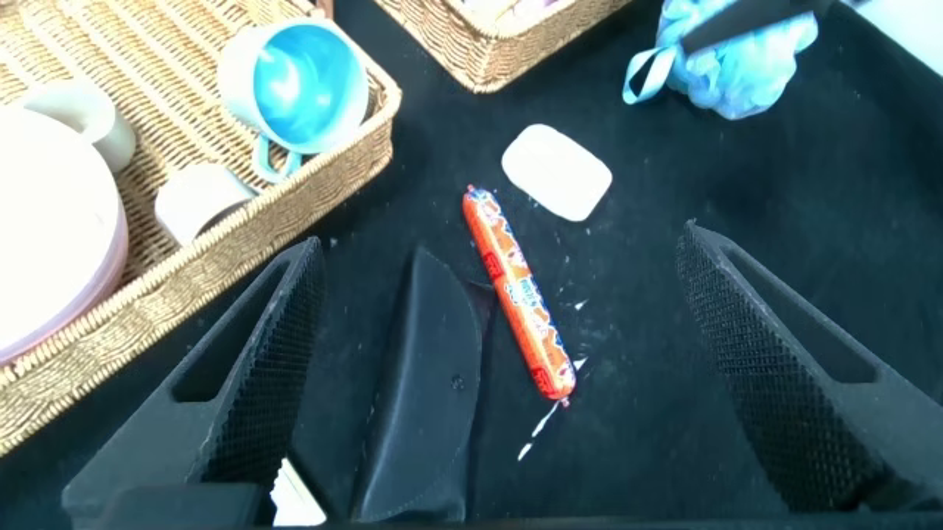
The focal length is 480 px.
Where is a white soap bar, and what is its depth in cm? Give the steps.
Location: (554, 170)
Edge pixels: (514, 141), (598, 201)
Span in the image = √((598 - 514)² + (201 - 141)²) = 103 px
Actual span ≈ 8.8 cm
Depth = focal length × actual span / span in the image = 480 × 8.8 / 103 = 41.0 cm
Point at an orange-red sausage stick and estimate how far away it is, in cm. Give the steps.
Location: (509, 271)
Edge pixels: (502, 302), (537, 287)
Span in the image = √((537 - 502)² + (302 - 287)²) = 38 px
Actual span ≈ 2.7 cm
Depth = focal length × actual span / span in the image = 480 × 2.7 / 38 = 34.1 cm
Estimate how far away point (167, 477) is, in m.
0.065
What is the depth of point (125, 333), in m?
0.272
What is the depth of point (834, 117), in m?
0.514
